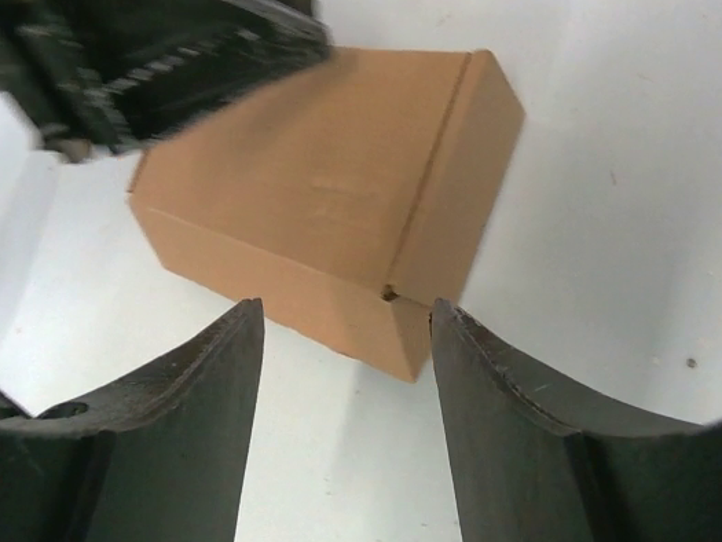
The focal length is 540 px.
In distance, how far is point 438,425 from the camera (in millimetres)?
216

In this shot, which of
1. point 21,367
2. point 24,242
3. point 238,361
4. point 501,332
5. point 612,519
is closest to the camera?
point 612,519

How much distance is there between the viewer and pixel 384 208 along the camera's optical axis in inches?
7.48

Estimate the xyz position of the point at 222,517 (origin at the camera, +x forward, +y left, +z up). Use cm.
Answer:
(10.4, 2.7, -4.7)

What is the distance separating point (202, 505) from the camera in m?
0.09

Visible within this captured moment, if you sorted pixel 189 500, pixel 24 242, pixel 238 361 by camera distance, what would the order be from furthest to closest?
pixel 24 242 > pixel 238 361 > pixel 189 500

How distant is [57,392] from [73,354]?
0.03 m

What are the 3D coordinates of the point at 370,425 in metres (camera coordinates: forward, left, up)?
(0.232, -0.004, -0.066)

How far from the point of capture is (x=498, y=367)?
9.6cm

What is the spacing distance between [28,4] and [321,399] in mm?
186

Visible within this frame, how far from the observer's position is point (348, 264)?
0.19 m

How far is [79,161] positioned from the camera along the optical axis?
18.4 centimetres

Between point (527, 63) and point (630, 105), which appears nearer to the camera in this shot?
point (630, 105)

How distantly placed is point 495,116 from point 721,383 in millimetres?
119

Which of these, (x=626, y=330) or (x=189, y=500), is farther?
(x=626, y=330)

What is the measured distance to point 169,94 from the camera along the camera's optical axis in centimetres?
18.9

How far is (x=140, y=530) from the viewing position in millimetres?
66

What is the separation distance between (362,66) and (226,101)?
2.20 inches

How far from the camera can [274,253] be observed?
0.21 m

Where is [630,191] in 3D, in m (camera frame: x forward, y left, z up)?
(0.199, -0.100, 0.029)

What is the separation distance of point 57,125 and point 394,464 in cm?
17.8

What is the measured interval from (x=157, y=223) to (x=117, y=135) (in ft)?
0.29
